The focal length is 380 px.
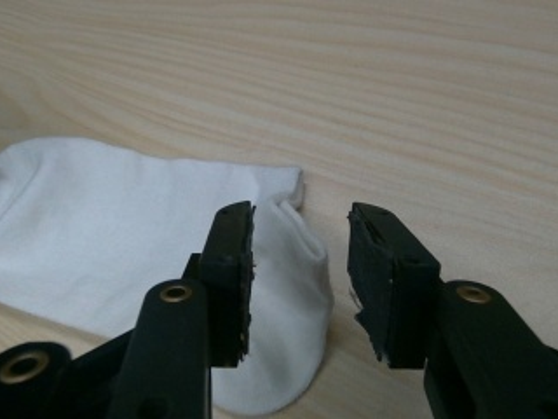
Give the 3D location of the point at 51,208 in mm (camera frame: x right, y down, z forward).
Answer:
(-101, 0, 164)

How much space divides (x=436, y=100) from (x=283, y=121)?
0.226 feet

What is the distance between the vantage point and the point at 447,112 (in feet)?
0.545

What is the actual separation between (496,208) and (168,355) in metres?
0.134

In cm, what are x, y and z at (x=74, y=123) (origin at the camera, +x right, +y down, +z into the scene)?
(-10.8, -4.6, 19.6)

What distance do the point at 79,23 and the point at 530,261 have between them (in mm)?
274

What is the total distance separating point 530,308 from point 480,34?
5.18 inches

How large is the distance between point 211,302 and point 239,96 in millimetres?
136

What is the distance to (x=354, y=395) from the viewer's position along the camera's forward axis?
0.399ft

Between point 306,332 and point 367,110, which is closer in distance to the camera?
point 306,332

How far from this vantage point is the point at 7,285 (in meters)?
0.153

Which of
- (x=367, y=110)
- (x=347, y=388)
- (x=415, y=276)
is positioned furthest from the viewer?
(x=367, y=110)

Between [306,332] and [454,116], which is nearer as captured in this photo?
[306,332]

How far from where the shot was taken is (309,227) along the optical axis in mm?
142

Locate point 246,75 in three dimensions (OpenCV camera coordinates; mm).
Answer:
(-17, -68, 194)

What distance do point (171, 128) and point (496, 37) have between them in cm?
16.2

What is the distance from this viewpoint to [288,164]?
0.165 meters

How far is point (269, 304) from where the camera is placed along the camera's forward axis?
4.69 inches

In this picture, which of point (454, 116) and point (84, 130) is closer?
point (454, 116)

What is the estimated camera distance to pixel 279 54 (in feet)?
0.648

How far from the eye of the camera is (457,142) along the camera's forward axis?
15.9cm

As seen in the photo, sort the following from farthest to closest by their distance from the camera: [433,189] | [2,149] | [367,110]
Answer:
1. [2,149]
2. [367,110]
3. [433,189]

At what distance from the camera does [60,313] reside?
14.5 cm
